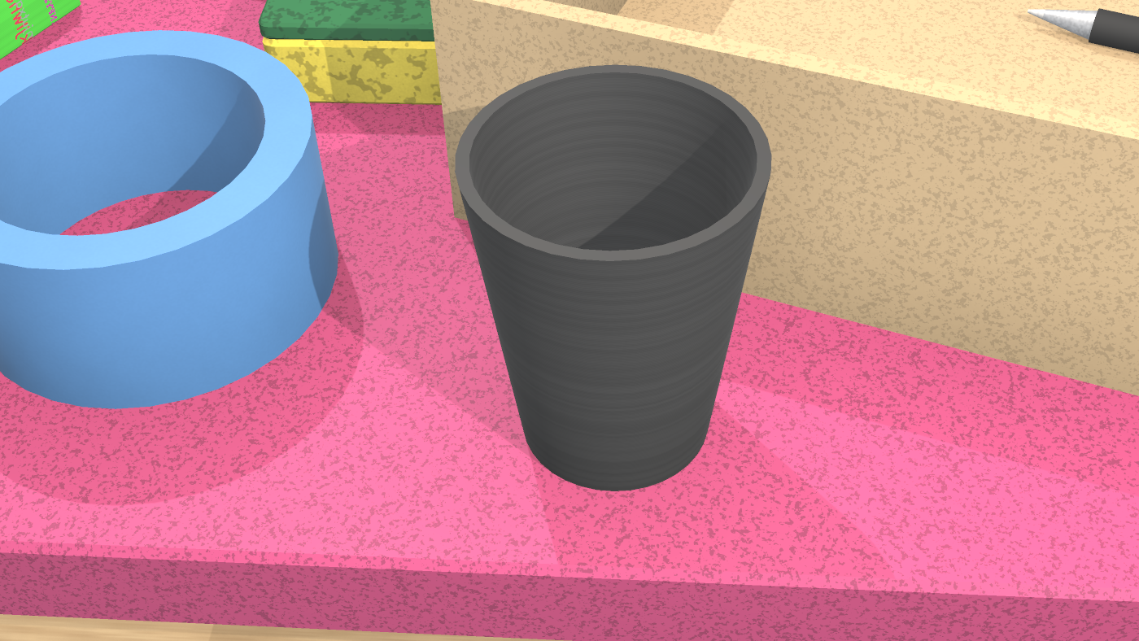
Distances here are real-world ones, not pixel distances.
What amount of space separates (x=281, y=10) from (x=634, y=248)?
159 millimetres

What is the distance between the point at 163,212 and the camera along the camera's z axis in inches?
16.57

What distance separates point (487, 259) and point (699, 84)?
64 mm

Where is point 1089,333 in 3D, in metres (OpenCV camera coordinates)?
(0.128, 0.003, 0.351)

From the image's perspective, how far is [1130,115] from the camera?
43.6 centimetres

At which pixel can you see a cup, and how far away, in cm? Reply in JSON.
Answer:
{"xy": [623, 316], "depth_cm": 29.0}

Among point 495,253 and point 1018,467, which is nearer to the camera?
point 495,253

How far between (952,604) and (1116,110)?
19.0 cm

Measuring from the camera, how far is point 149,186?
1.395 feet

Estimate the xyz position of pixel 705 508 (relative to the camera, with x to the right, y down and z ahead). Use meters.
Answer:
(0.032, 0.044, 0.337)

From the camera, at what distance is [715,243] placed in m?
0.282

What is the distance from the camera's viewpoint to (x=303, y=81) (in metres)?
0.450

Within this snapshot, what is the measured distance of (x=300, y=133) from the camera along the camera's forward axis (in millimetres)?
366

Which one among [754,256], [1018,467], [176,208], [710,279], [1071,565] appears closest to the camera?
[710,279]

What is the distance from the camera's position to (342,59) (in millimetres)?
443

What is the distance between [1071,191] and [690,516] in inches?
4.52

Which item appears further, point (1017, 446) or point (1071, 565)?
point (1017, 446)

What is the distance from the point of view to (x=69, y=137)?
0.403 meters
